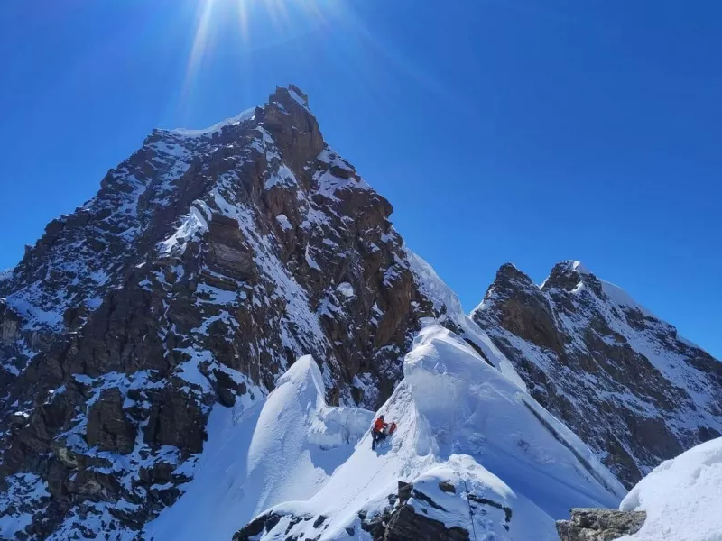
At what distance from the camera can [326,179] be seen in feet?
220

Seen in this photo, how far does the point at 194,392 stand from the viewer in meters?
34.1

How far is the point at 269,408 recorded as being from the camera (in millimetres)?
29511

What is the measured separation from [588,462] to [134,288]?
35.1 m

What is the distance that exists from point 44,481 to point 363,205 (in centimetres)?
4333

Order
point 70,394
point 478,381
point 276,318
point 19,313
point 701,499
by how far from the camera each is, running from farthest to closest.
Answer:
point 19,313 → point 276,318 → point 70,394 → point 478,381 → point 701,499

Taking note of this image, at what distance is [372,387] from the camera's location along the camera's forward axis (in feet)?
169

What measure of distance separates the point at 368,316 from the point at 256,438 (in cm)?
3040

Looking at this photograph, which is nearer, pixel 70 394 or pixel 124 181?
pixel 70 394

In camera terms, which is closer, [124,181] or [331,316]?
[331,316]

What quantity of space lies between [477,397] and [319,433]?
11.3 m

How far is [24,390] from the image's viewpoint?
44520 millimetres

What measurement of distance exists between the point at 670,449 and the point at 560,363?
63.8 ft

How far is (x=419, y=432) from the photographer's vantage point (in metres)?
16.0

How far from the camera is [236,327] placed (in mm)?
38191

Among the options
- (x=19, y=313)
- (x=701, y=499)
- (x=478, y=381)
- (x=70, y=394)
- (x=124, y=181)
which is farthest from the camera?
(x=124, y=181)

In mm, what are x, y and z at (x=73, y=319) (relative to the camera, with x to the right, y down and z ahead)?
(-25416, 4350, 46762)

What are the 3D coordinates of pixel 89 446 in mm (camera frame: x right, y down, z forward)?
(-16794, 10928, 32735)

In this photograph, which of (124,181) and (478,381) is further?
(124,181)

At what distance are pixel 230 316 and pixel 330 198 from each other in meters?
29.0

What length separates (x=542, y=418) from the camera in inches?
660

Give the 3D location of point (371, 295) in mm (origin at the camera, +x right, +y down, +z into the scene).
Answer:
(1160, 2765, 58458)

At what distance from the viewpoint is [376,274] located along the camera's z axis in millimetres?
60418
